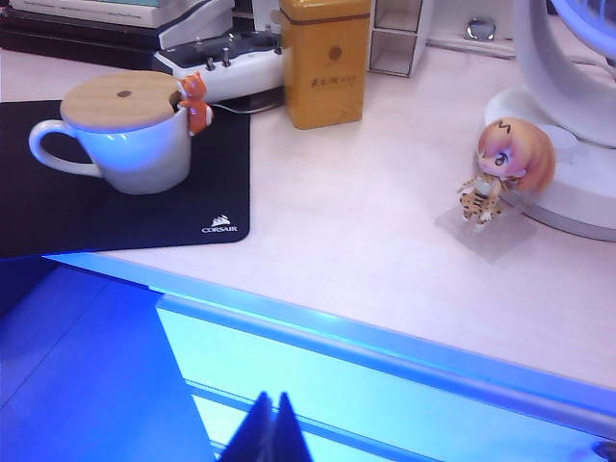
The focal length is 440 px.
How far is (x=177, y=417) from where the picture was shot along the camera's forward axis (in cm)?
103.5

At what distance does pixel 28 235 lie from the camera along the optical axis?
1.201ft

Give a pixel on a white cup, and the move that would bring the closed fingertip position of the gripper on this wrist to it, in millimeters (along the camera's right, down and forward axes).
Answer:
(130,135), offset (-137, -112, 254)

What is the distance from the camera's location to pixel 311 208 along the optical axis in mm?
399

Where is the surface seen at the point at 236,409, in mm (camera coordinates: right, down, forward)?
(-86, 200, 489)

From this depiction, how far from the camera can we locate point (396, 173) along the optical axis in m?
0.44

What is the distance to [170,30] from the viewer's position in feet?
1.97

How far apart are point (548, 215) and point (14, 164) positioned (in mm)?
506

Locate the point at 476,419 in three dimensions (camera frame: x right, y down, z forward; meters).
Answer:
(0.126, 0.147, 0.341)

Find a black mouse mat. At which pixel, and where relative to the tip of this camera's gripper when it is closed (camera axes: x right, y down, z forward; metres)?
(115, 207), offset (-0.167, -0.057, 0.296)

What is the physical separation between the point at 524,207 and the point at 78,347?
3.851ft

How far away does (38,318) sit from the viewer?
123.0cm

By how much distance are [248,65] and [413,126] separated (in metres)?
0.20

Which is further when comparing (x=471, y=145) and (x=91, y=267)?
(x=471, y=145)

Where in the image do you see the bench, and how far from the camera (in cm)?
[365,240], 36.9 cm

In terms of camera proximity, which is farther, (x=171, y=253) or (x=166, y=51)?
(x=166, y=51)

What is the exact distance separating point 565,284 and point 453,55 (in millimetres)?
439

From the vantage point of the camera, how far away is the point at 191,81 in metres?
0.37

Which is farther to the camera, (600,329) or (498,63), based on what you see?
(498,63)

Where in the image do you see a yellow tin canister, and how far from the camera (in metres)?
(326, 63), 0.457 metres

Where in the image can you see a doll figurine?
(501,174)

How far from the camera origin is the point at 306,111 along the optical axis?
48.5 cm
